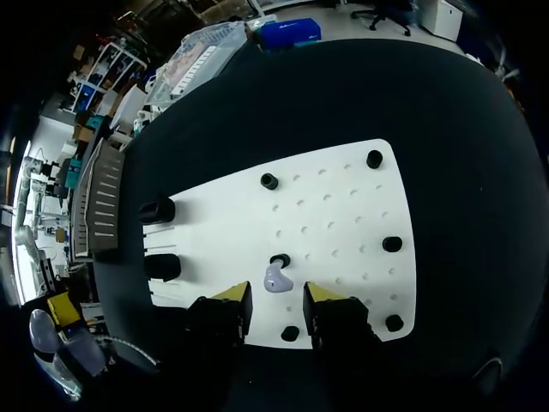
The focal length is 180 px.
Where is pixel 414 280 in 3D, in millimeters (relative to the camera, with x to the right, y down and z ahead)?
(100, 47, 99)

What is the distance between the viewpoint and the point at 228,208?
0.507 ft

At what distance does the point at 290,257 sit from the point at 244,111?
157 millimetres

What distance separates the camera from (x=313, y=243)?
127mm

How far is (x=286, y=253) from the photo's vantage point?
0.13 m

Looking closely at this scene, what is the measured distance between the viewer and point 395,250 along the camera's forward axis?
0.10 meters

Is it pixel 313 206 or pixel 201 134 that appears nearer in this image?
pixel 313 206

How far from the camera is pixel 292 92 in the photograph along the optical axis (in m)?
0.15

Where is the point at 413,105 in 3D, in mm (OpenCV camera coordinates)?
(128, -105, 112)

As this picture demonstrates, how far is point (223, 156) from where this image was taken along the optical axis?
0.17 m

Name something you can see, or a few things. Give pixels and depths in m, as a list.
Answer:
- black peg (281, 257): 0.123 m

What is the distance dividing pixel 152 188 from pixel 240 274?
0.19m

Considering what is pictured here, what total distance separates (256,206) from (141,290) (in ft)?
0.82

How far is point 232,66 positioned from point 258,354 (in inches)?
25.26

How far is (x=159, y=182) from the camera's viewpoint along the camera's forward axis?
21.0 centimetres

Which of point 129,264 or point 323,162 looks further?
point 129,264

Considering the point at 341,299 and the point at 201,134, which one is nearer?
the point at 341,299

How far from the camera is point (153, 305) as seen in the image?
0.20 m
